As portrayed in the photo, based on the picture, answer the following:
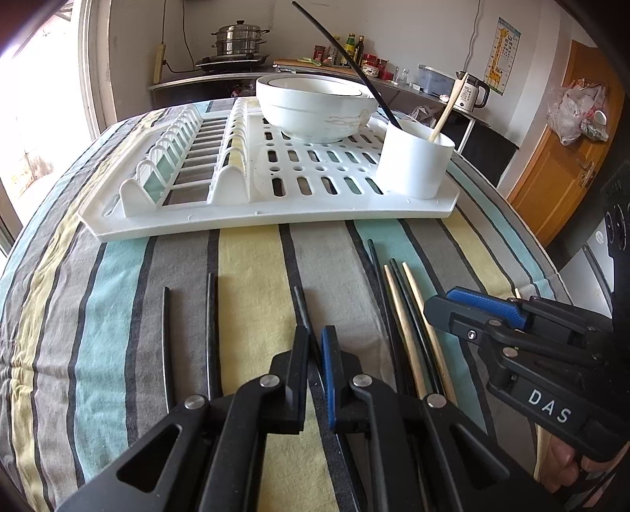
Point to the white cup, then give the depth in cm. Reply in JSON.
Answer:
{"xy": [414, 162], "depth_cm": 18.3}

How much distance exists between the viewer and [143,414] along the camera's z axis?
0.281ft

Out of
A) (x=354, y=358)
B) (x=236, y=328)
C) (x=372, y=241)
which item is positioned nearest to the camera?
(x=354, y=358)

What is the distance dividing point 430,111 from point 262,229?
1.543m

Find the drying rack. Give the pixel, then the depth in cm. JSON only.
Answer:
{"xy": [244, 213], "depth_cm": 16.5}

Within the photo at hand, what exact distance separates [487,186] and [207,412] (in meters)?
0.453

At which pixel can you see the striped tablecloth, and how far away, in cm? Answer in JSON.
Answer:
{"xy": [252, 276], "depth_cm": 14.8}

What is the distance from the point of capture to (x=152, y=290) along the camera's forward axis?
130 mm

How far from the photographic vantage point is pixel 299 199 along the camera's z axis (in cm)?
18.7

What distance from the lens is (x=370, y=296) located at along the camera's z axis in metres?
0.150

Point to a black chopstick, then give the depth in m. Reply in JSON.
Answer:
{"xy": [303, 311], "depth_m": 0.137}

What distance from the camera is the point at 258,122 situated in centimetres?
29.9

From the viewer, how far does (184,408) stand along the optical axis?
60mm

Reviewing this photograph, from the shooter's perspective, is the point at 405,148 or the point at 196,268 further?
the point at 405,148

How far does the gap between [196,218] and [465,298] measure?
188mm

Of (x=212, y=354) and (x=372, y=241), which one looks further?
(x=372, y=241)

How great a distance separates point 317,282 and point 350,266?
0.089 ft

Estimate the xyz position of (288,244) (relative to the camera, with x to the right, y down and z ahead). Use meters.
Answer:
(-0.016, -0.018, 0.167)

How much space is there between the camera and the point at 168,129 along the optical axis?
21.1cm

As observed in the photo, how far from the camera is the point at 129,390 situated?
3.59 inches

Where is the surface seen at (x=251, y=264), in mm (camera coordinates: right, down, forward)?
(-39, -4, 153)
